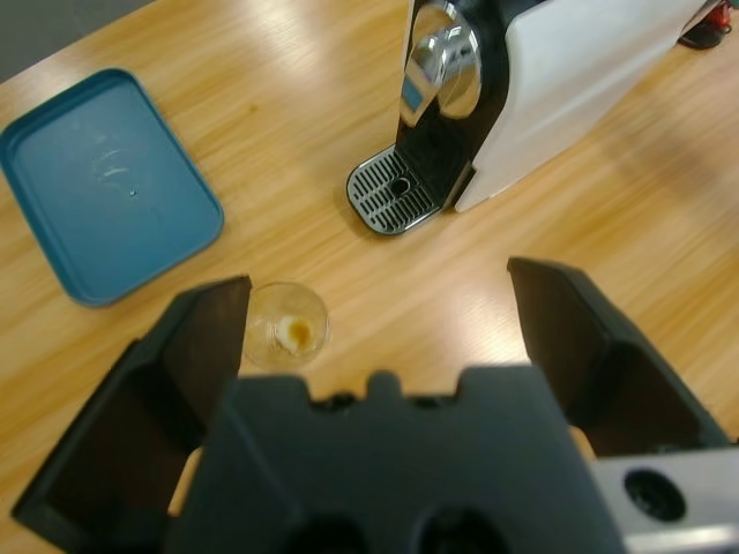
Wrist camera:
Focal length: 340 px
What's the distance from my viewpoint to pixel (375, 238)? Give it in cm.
36.3 centimeters from the camera.

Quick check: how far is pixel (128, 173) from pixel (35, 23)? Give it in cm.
Straight line: 161.3 centimeters.

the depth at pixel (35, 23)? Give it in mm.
Maybe 1195 millimeters.

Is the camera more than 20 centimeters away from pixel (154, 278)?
yes

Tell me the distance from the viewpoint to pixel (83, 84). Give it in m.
Roughly 0.361 meters from the viewpoint.

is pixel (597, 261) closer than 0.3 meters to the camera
no

